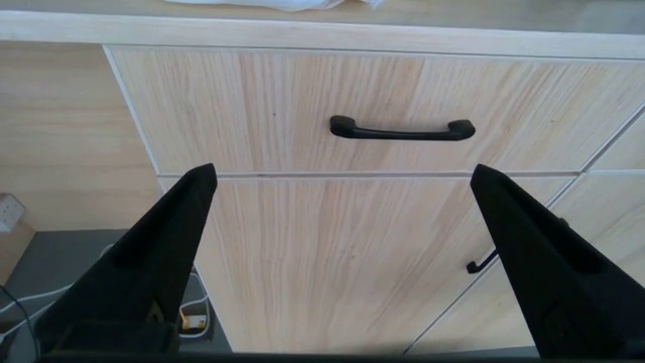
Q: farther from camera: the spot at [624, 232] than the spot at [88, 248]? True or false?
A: False.
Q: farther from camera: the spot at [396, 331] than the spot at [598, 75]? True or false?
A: True.
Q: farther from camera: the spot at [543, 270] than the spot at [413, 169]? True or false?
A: False.
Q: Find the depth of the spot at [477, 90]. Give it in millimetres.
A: 282 mm or so.
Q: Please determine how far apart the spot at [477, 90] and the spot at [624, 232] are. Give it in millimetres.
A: I'd say 409 mm.
